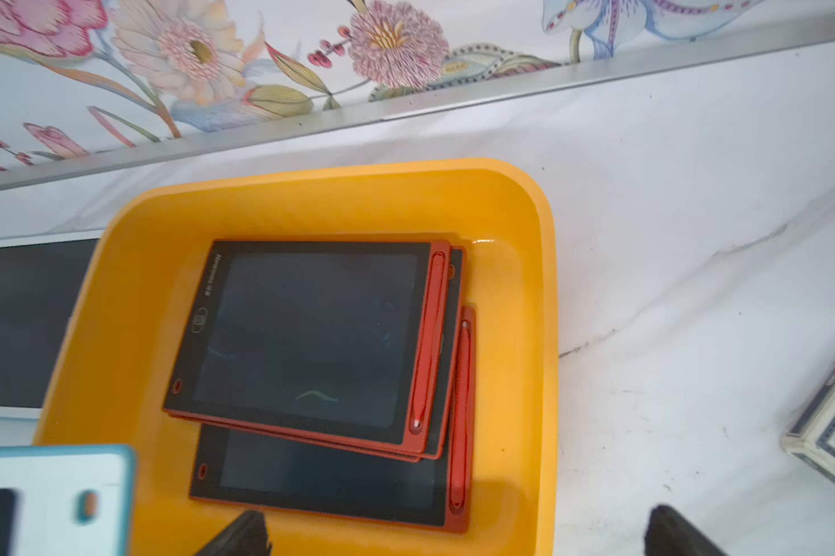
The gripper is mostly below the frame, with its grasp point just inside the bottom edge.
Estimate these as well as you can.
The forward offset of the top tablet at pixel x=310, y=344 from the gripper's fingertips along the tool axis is 18.7 cm.
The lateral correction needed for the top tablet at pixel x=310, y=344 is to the left.
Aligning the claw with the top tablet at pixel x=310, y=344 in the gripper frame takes 10.8 cm left and 5.2 cm down.
